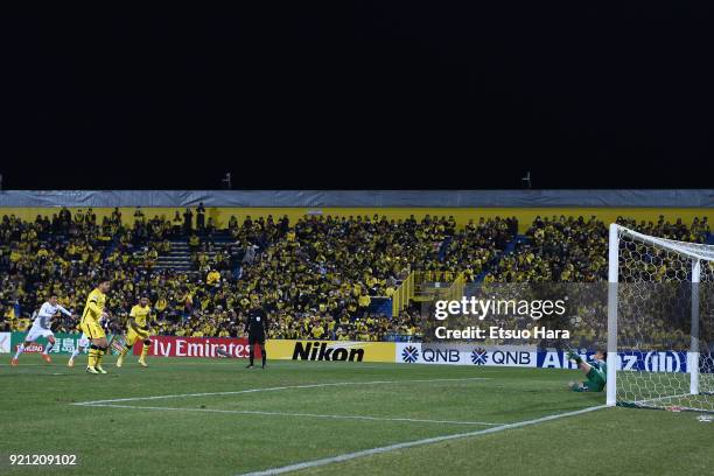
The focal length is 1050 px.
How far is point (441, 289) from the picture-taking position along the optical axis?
45.2 metres

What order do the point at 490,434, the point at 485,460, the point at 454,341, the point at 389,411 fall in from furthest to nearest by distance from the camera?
the point at 454,341 > the point at 389,411 > the point at 490,434 > the point at 485,460

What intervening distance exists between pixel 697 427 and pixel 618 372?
1772 centimetres

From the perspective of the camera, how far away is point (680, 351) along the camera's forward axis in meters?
37.9

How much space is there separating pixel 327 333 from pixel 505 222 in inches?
462

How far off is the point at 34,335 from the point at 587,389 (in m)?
19.2

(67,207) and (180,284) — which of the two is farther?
(67,207)

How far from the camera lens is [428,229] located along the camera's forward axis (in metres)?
51.3

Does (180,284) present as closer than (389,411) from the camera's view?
No

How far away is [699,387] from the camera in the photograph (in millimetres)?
24938

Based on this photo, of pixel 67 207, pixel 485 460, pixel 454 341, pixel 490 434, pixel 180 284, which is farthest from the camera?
pixel 67 207

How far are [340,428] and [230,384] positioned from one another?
355 inches

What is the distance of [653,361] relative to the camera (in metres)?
37.6

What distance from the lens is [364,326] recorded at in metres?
44.1

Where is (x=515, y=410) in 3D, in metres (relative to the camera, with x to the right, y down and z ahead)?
(2.73, 2.97, 18.16)

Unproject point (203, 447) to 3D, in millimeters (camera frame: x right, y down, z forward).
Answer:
(-1809, 2469, 12414)

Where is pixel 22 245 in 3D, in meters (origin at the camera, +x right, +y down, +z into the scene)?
(-17.06, 0.39, 53.75)

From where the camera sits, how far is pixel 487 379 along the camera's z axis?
27781mm

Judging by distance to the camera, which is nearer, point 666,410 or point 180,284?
point 666,410

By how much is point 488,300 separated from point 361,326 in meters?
5.45

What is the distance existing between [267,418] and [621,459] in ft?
19.3

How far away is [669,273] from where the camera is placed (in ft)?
119

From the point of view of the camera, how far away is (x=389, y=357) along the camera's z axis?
4247 centimetres
